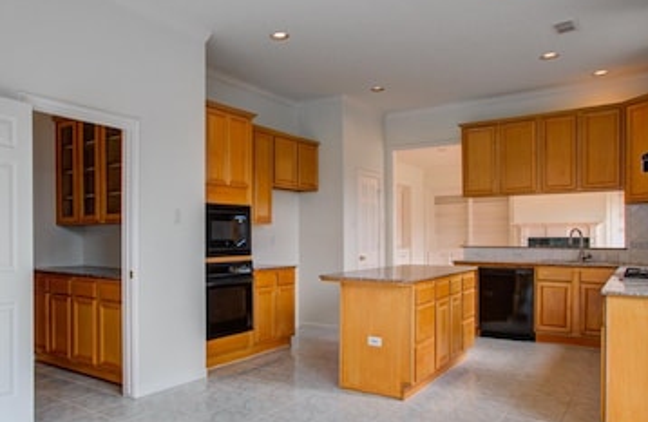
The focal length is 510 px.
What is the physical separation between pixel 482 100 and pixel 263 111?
2.78 meters

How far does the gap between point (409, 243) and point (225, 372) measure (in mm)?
5417

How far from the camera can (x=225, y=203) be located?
4.71m

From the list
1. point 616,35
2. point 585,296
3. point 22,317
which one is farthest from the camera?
point 585,296

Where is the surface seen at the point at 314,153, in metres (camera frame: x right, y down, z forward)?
(-0.16, -0.71, 6.42)

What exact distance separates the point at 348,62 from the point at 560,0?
1.88 m

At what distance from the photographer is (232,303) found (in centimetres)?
464

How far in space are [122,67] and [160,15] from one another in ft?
1.85

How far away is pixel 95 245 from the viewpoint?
5109 millimetres

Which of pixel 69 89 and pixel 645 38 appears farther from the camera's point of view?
pixel 645 38

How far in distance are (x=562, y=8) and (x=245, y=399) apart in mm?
3803

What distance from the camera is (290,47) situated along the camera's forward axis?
15.5ft

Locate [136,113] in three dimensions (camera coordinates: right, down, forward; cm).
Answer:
(-141, -73, 371)

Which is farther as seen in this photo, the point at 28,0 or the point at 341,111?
the point at 341,111

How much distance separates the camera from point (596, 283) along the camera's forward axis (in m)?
5.72

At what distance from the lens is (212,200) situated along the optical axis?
15.6ft

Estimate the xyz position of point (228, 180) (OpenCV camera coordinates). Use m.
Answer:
(-0.94, -0.29, 4.87)

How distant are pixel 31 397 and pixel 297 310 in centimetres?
381

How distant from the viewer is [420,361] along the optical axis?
390 cm

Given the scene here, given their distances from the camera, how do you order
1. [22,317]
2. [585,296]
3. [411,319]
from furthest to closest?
[585,296] > [411,319] > [22,317]

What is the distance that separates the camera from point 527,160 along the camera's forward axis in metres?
6.22

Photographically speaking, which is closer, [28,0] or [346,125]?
[28,0]

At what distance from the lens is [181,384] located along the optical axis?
3.95m
